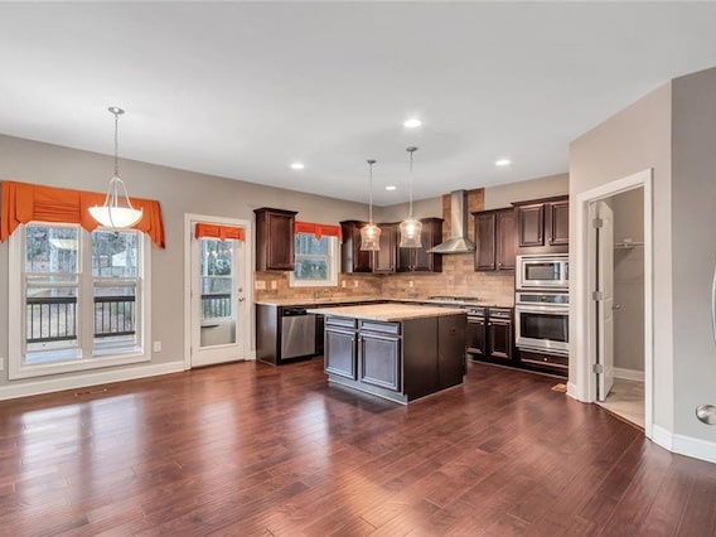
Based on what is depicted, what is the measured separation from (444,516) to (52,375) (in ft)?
14.3

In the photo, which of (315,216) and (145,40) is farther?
(315,216)

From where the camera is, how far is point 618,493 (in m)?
2.40

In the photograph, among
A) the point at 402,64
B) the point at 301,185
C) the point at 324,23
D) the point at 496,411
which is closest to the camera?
the point at 324,23

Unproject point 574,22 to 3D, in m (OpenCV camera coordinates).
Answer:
(1.22, -1.39, 2.25)

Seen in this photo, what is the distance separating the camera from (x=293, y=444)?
2.98 meters

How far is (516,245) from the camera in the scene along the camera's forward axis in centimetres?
571

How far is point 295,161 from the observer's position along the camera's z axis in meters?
4.95

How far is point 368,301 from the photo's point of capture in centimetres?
740

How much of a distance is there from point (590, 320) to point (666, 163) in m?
1.66

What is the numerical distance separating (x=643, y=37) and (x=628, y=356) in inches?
160

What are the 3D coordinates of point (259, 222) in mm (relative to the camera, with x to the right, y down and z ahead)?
(-1541, -713, 5982)

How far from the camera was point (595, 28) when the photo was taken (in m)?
2.31

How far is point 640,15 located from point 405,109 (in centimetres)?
164

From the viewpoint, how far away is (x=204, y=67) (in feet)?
8.71

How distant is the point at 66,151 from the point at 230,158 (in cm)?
180

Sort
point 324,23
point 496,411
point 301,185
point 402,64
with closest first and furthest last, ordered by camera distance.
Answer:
point 324,23, point 402,64, point 496,411, point 301,185

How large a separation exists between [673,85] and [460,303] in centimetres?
381

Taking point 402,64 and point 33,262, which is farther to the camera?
point 33,262

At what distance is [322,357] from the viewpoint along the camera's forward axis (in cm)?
617

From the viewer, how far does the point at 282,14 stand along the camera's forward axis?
2.13 metres

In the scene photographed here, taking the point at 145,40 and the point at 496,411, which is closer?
the point at 145,40

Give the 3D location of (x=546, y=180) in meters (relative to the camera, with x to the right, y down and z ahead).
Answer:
(2.74, -1.28, 5.78)
